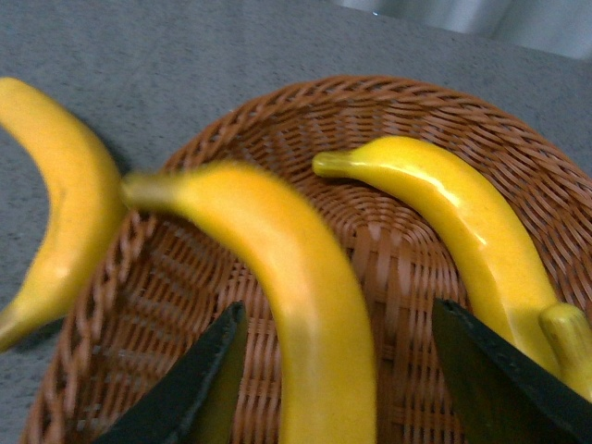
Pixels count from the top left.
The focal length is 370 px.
Question: How far apart, point to point, are the table banana at (60,213) and the blurred banana at (305,296)?
Options: 20.7 centimeters | 14.5 centimeters
Answer: 14.5 centimeters

Question: Is the blurred banana at (305,296) nearer the camera than the table banana at (60,213), or is it the reverse?
Options: the blurred banana | the table banana
Answer: the blurred banana

Question: The spot at pixel (324,251) — depth?
Options: 9.0 centimeters | 5.5 centimeters | 14.7 centimeters
Answer: 14.7 centimeters

Question: How far away does the spot at pixel (140,92) sit from the point where this was shot?
Options: 57.8 centimeters | 29.8 centimeters | 112.4 centimeters | 218.5 centimeters
Answer: 29.8 centimeters

